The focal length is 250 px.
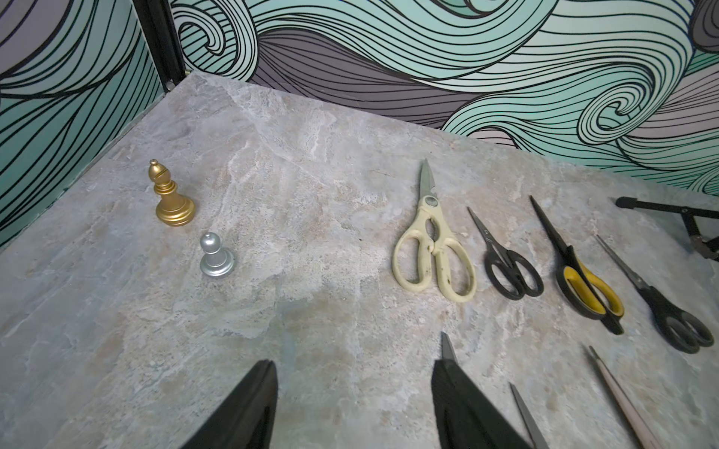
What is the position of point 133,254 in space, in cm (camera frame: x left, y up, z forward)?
(18.3, -2.0, 20.8)

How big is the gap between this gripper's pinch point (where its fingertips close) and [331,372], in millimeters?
104

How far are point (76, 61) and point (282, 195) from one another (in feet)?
0.788

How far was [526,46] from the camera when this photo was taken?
1.219ft

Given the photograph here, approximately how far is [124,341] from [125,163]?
0.172 meters

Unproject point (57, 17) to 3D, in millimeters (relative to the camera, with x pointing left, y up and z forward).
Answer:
(274, 183, 232)

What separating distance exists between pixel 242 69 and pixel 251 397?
461 mm

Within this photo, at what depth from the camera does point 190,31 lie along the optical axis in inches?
14.45

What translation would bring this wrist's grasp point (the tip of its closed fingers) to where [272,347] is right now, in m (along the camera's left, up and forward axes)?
(0.062, -0.033, 0.094)

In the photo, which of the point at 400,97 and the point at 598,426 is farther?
the point at 400,97

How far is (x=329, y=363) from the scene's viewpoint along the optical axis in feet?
0.619

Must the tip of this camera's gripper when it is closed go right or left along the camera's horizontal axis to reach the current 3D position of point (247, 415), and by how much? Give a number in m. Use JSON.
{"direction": "left", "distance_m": 0.030}

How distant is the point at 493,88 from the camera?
1.349ft

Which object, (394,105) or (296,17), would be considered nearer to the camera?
(296,17)

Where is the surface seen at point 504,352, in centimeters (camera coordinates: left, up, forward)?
(-13.1, -10.1, 21.9)

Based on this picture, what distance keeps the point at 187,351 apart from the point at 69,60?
0.298 m

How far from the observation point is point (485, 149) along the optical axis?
1.385 feet

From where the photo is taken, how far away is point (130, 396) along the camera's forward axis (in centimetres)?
15.8

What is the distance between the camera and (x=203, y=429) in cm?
6.3

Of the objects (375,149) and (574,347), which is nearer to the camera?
(574,347)

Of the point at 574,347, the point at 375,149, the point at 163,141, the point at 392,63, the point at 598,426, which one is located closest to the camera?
the point at 598,426

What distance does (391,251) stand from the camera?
10.21 inches

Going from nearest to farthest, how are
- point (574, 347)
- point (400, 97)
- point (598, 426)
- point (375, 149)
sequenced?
point (598, 426), point (574, 347), point (375, 149), point (400, 97)

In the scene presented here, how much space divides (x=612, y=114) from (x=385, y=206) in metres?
0.460

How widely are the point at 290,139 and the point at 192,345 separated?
0.808 feet

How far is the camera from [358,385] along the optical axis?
0.184 metres

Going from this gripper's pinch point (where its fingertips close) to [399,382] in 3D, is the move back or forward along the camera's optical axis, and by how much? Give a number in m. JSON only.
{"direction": "forward", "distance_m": 0.094}
